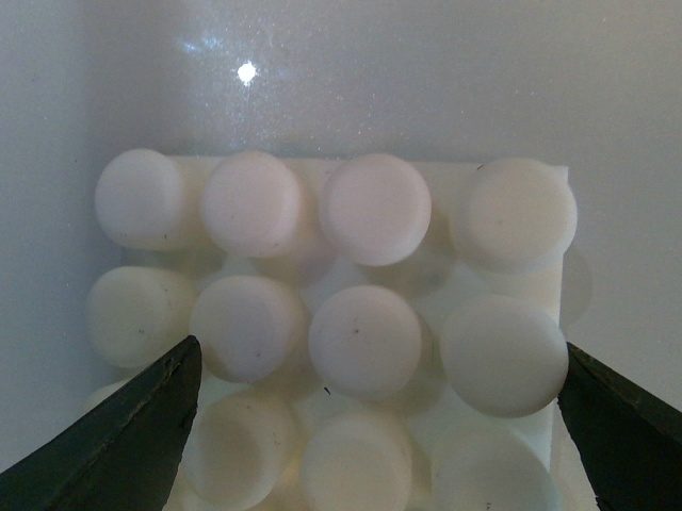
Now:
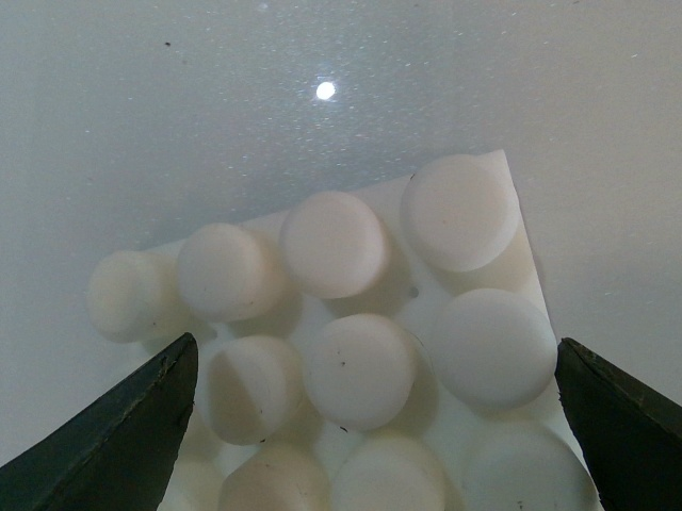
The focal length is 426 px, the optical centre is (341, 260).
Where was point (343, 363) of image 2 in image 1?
moved
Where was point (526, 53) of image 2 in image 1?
out of view
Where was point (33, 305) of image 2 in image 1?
out of view
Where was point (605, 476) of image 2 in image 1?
on the gripper
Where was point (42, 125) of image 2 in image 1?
out of view
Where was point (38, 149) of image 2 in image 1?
out of view
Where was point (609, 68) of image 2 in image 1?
out of view
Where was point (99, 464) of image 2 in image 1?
on the gripper
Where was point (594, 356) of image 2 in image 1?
on the gripper
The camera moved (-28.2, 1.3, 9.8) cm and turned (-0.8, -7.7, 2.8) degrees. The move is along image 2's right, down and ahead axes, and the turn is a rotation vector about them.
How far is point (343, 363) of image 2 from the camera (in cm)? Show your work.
Match in image 1: it moved, so can't triangulate
Depth by eye ≈ 9.6 cm
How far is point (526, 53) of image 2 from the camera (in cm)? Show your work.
Match in image 1: out of view, so can't triangulate
Depth by eye ≈ 11.4 cm
